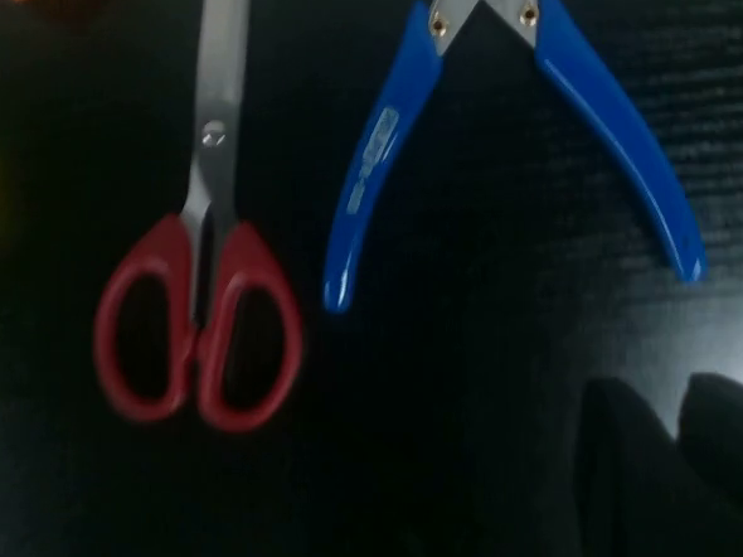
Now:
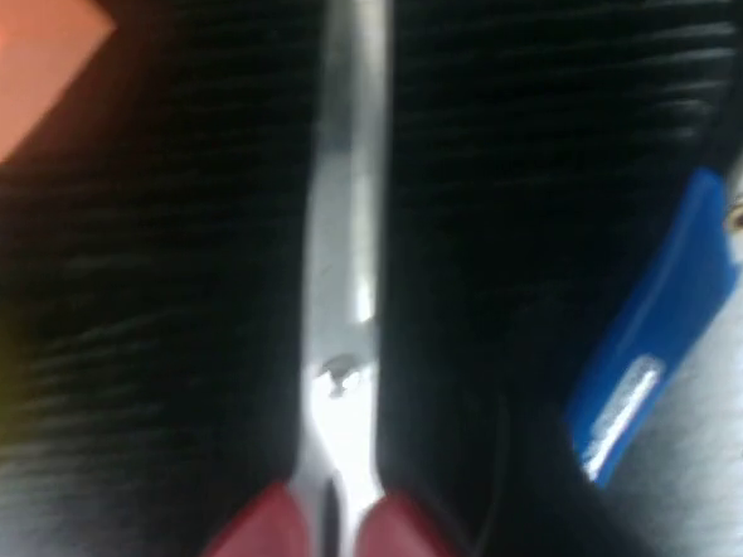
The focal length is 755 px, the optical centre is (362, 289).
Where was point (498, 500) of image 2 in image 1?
on the gripper
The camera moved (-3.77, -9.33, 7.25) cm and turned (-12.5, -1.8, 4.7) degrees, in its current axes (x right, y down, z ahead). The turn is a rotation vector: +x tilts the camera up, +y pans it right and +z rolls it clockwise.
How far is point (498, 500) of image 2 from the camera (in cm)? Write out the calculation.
In image 1: it moves with the camera, so can't triangulate
Estimated depth ≈ 7.9 cm
